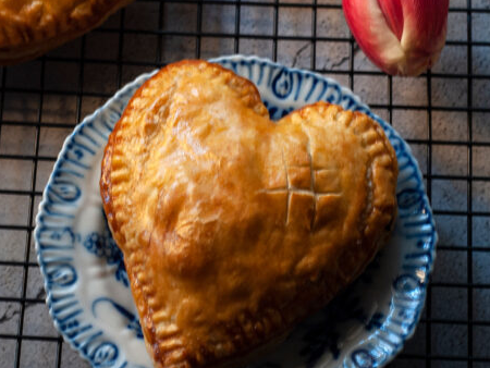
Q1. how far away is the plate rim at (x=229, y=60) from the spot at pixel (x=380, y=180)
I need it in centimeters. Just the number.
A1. 8.4

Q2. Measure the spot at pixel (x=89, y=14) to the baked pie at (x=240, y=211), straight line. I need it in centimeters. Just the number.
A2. 11.6

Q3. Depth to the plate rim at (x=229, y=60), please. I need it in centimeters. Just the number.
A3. 47.7

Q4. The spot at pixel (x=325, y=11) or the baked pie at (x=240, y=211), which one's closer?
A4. baked pie at (x=240, y=211)

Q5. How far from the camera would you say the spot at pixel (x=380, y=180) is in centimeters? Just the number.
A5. 44.4

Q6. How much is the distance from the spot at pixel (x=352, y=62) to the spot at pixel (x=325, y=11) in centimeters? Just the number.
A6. 2.8

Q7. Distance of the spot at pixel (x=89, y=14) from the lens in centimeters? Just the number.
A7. 48.4

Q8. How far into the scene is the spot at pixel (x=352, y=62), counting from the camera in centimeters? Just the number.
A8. 51.0

